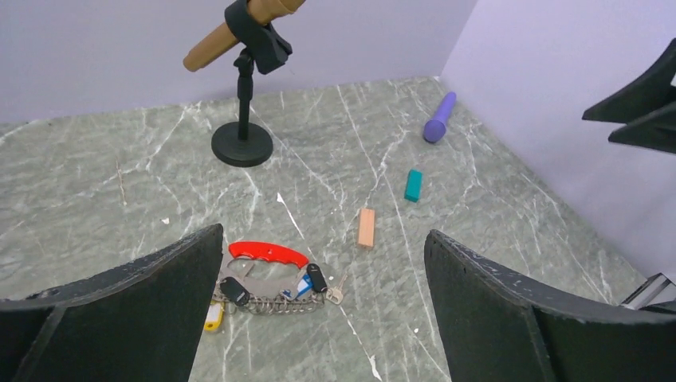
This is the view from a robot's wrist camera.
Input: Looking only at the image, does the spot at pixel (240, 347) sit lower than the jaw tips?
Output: yes
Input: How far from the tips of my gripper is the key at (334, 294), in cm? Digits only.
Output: 37.2
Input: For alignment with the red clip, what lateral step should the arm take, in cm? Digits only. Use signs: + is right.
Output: -9.7
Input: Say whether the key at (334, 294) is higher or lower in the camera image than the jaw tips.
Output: lower
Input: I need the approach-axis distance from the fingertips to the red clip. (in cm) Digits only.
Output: 17.2
